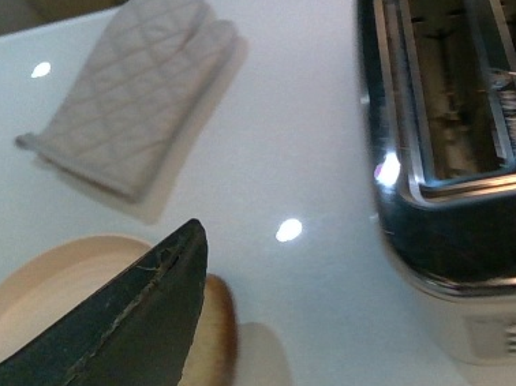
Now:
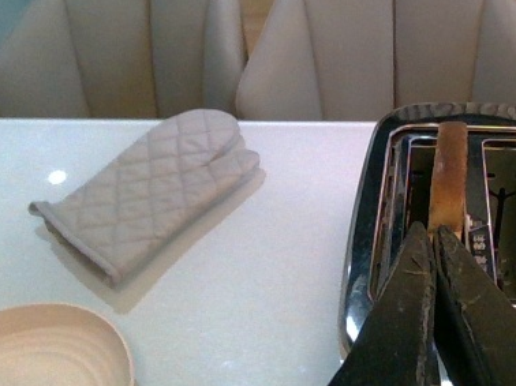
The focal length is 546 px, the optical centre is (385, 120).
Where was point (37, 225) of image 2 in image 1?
[32, 158]
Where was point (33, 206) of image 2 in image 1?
[19, 141]
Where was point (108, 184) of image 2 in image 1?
[86, 98]
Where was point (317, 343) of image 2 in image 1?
[352, 206]
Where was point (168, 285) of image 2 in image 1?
[187, 186]
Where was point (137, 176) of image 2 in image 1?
[113, 81]
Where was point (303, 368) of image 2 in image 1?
[346, 235]
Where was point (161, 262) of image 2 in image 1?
[172, 164]
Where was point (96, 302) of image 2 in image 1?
[122, 220]
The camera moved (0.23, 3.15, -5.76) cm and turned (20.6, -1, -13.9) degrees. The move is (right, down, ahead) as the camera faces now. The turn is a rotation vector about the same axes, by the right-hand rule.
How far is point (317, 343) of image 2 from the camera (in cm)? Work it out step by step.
In image 1: (352, 206)
Lens distortion: small
With the camera's turn undone = (352, 206) rotated by (-20.6, 1, 13.9) degrees = (310, 416)
Disparity in y = 416 - 343 = 73 px
Pixels from centre = 416 - 120 = 296 px
Depth = (focal length * move down - pixels from centre * move ahead) / disparity = (546 * 3.15 - 296 * (-5.76)) / 73 = (1719.9 - (-1704.96)) / 73 = 3424.86 / 73 = 46.9 cm
